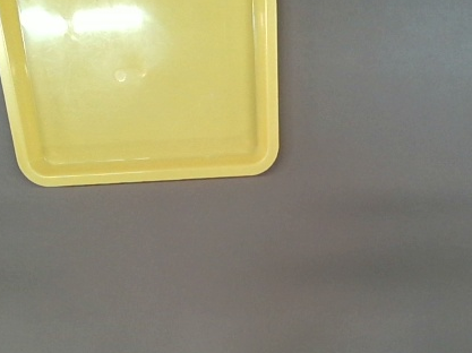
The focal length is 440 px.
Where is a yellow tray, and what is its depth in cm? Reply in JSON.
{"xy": [137, 66], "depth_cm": 54.9}
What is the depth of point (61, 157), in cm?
58.0
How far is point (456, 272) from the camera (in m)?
0.640
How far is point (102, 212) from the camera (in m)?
0.604
